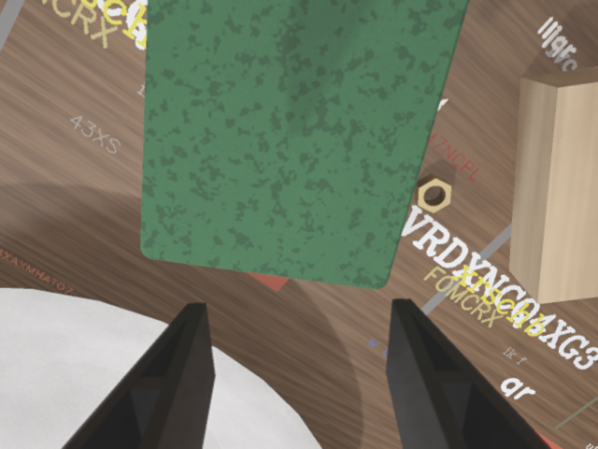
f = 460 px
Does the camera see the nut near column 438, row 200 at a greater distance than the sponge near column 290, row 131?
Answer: yes
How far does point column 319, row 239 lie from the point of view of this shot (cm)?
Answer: around 11.9 cm
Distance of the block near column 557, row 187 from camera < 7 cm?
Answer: no
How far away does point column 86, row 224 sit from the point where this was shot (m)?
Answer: around 0.145 m
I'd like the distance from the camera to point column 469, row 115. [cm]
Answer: around 13.2 cm
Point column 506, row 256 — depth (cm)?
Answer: around 15.2 cm
